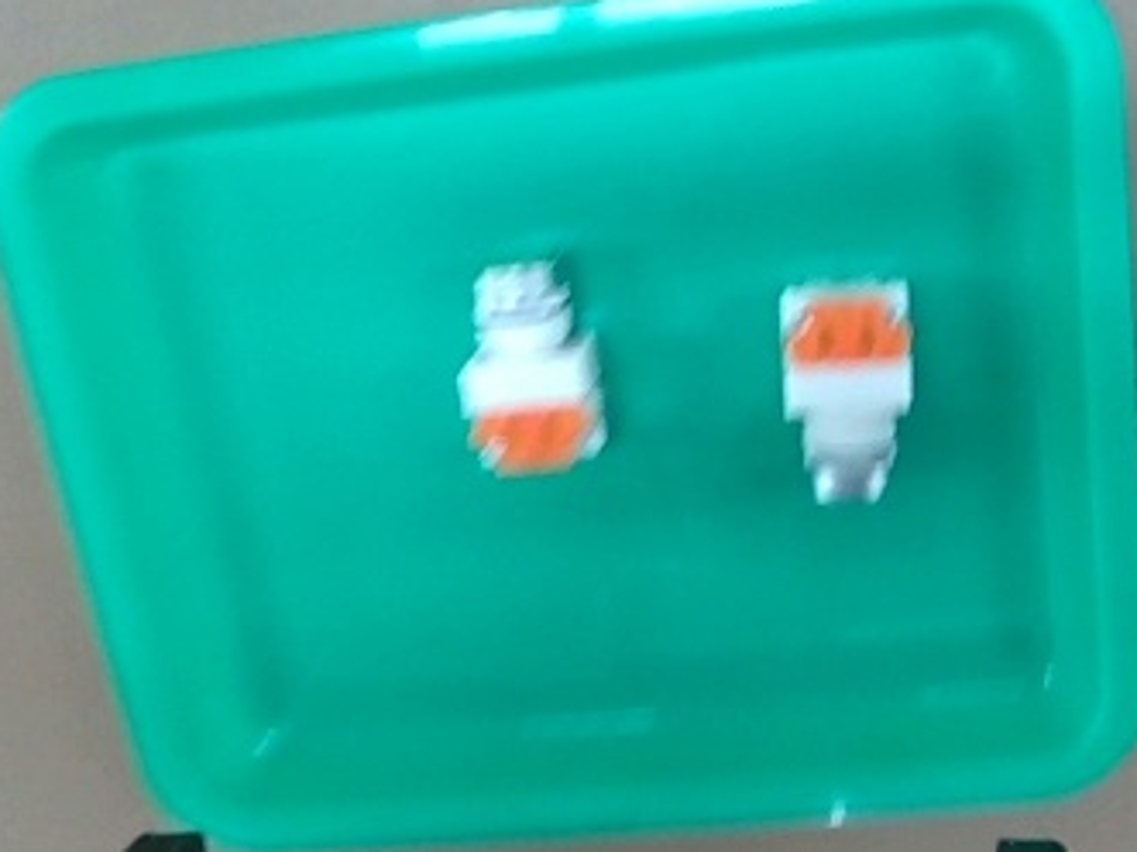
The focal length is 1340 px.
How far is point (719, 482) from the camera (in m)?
0.433
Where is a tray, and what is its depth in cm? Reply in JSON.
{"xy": [269, 596], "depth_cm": 45.5}
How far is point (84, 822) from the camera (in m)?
0.487
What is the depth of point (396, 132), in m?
0.406
